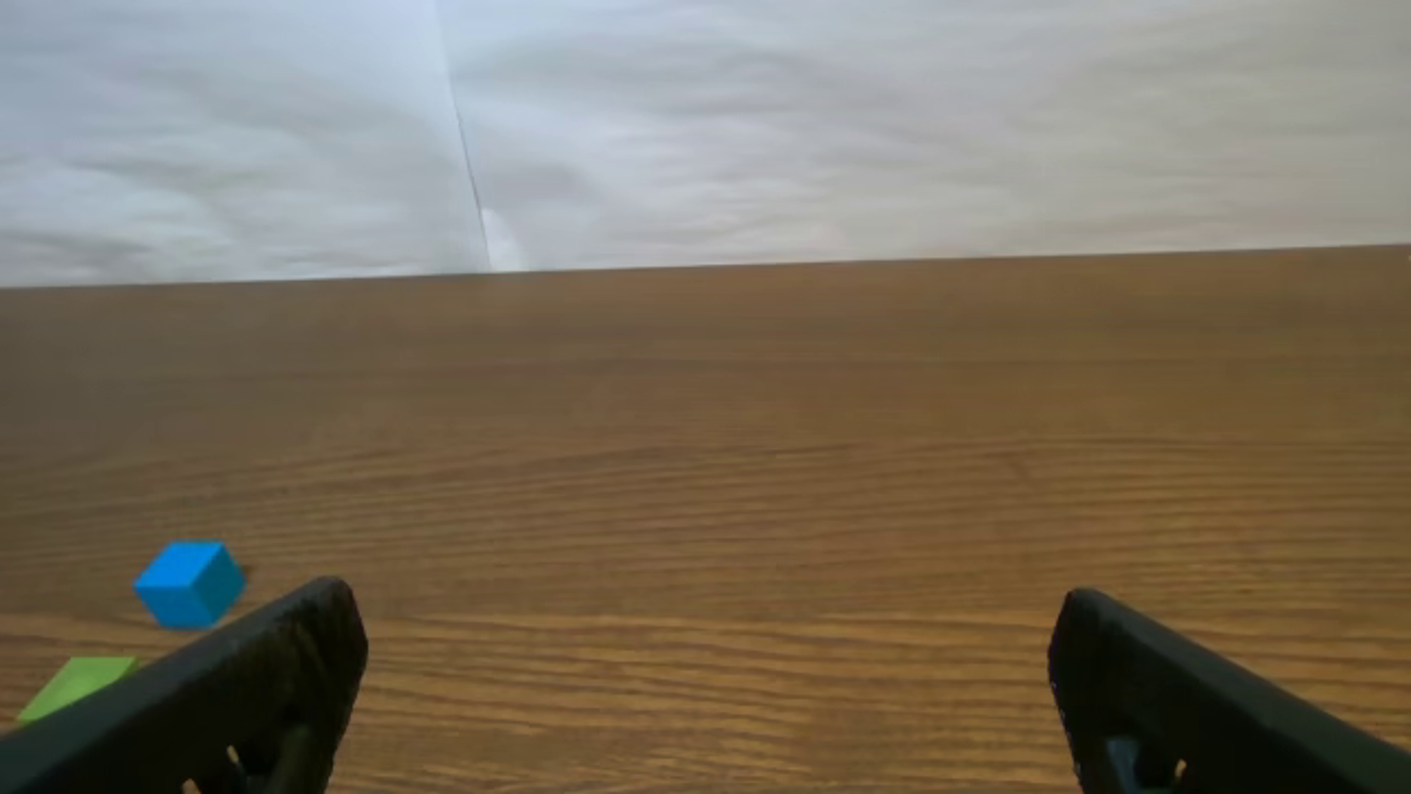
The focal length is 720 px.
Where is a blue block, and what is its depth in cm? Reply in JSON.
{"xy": [188, 585], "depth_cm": 30.9}
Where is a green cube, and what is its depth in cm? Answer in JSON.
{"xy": [84, 673], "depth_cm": 26.8}
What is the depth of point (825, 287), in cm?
57.8
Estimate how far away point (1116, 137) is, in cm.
54.9
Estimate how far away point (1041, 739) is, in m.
0.259
